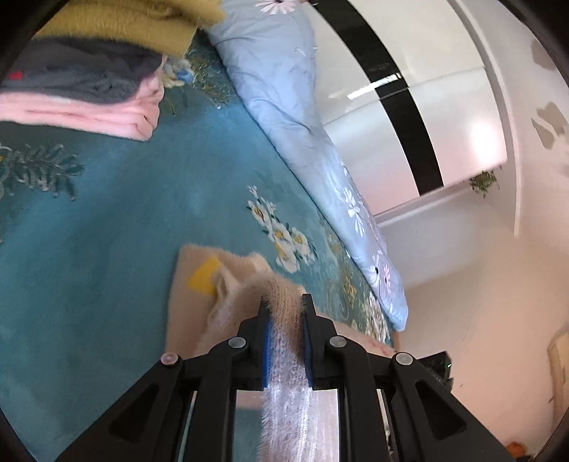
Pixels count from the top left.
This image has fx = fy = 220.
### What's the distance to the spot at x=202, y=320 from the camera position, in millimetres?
Roughly 191 mm.

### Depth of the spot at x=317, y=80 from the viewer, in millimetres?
It's 1308 mm away.

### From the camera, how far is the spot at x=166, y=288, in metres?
About 0.192 m from the camera.

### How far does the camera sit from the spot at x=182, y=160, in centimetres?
27.1 cm.

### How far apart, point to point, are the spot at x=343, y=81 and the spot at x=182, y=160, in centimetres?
approx 161.7 cm

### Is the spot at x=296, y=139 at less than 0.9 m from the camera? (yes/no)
yes

